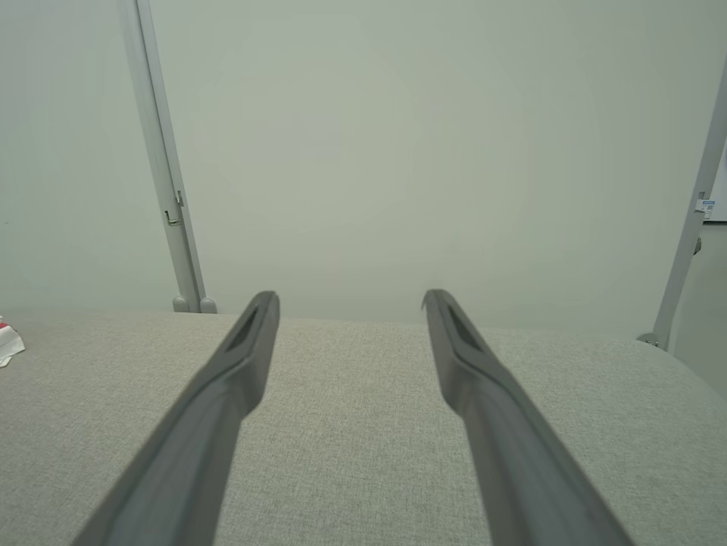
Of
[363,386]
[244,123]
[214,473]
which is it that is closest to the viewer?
[214,473]

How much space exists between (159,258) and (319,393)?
25.28 inches

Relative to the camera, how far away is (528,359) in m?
0.385

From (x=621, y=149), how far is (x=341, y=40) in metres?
0.455

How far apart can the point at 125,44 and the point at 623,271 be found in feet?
3.143

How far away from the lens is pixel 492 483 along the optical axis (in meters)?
0.065

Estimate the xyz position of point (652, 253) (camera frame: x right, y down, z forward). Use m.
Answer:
(0.457, -0.031, 0.611)

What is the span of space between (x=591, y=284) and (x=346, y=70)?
21.21 inches

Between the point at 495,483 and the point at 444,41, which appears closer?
the point at 495,483

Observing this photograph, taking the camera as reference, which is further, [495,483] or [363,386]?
[363,386]

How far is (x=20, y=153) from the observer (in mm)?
765

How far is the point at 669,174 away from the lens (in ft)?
1.853

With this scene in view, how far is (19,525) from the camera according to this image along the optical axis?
22.2 cm

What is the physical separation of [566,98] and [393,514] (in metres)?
0.589

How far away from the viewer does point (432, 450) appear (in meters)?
0.274

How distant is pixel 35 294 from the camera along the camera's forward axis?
906 millimetres

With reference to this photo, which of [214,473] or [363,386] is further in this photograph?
[363,386]

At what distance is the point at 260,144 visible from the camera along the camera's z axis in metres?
0.675

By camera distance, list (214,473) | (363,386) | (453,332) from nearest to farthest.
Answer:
(214,473) → (453,332) → (363,386)

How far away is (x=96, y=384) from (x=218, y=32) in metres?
0.587

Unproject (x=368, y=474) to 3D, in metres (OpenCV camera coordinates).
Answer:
(0.004, 0.137, 0.254)

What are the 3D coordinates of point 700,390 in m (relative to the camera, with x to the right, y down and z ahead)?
(0.301, 0.105, 0.343)

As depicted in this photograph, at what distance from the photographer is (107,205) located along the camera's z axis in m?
0.778
